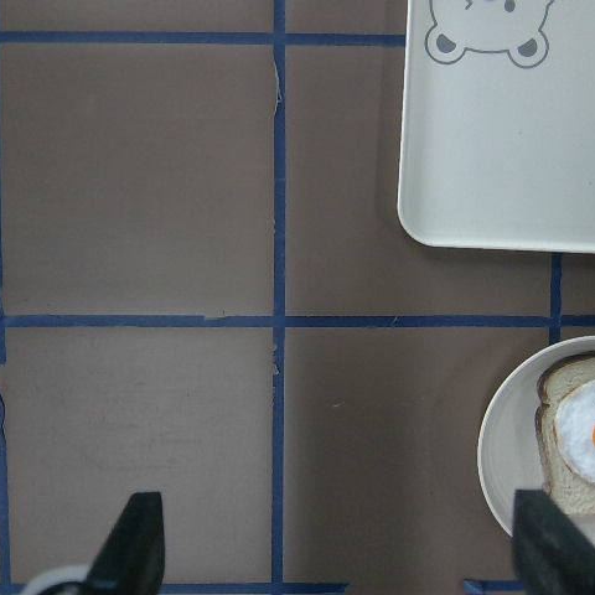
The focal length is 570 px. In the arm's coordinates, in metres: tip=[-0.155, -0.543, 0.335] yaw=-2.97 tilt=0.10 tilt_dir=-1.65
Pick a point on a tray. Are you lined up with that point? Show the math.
Tray: pixel (542, 120)
Where the gripper would land: (296, 361)
Error right in the picture: about 0.212 m
Error up in the picture: about 0.200 m
Picture right, in the arm's axes = (cos(yaw), sin(yaw)) = (cos(-2.97), sin(-2.97)) = (-0.985, -0.171)
Picture up, in the arm's axes = (-sin(yaw), cos(yaw)) = (0.171, -0.985)
Move = error right * picture right + error up * picture up = 0.212 * (-0.985, -0.171) + 0.200 * (0.171, -0.985) = (-0.175, -0.233) m
New position = tip + move = (-0.155, -0.543) + (-0.175, -0.233) = (-0.330, -0.776) m
Distance to move = sqrt((-0.175)^2 + (-0.233)^2) = 0.291 m
Lined up (within 0.02 m)? 0.291 >= 0.02, so no
